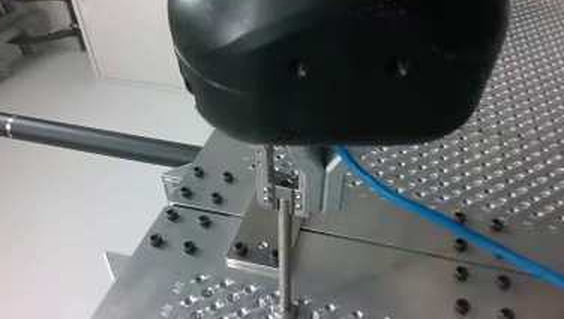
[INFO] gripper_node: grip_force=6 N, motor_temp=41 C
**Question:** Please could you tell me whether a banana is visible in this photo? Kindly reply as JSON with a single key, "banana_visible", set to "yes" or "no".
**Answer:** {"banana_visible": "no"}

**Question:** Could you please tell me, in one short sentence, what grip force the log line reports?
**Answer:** The log line reports a grip force of 6 N.

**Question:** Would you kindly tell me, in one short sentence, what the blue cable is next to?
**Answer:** The blue cable is next to the grey gripper, just under the black housing.

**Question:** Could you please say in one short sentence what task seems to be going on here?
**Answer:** The gripper seems to be gripping or positioning a thin metal rod.

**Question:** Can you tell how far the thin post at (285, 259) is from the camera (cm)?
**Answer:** around 28.4 cm

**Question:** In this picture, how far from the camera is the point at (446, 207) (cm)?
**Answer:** around 40.6 cm

